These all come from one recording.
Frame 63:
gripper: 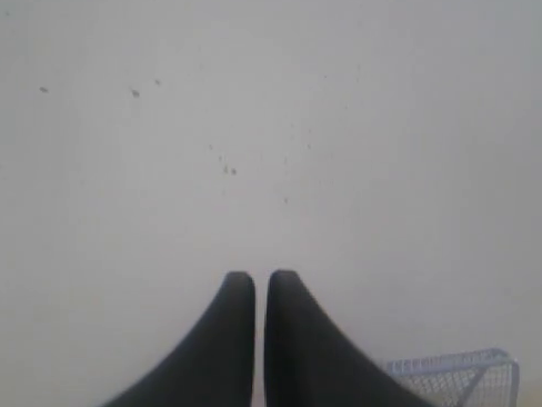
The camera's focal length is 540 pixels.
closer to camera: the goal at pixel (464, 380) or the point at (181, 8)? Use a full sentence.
Between the goal at pixel (464, 380) and the point at (181, 8), the one closer to the camera is the point at (181, 8).

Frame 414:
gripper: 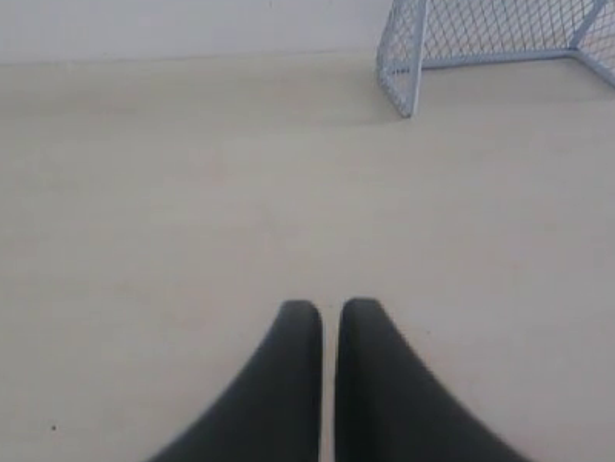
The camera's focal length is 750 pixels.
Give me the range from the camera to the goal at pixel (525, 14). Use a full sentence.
The image puts the goal at pixel (525, 14) at a depth of 66.6 centimeters.

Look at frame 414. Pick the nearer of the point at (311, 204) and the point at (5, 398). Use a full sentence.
Of the point at (311, 204) and the point at (5, 398), nearest the camera position is the point at (5, 398).

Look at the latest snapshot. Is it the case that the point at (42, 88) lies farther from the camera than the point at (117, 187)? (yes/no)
yes

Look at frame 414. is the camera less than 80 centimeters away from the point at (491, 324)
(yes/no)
yes

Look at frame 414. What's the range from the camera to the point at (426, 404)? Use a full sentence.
The distance between the lens and the point at (426, 404) is 8.4 centimeters.

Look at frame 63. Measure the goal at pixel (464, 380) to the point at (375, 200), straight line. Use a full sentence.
A straight line from the goal at pixel (464, 380) to the point at (375, 200) would be 26.0 centimeters long.

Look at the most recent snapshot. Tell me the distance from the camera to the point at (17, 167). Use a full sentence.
The point at (17, 167) sits 51.6 centimeters from the camera.

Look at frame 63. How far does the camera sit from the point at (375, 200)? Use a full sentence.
In camera coordinates, the point at (375, 200) has a depth of 66.8 centimeters.

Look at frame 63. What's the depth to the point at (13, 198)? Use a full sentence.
The depth of the point at (13, 198) is 59.8 centimeters.

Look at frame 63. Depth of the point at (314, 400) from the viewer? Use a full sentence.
From the lens, the point at (314, 400) is about 6.7 centimeters away.

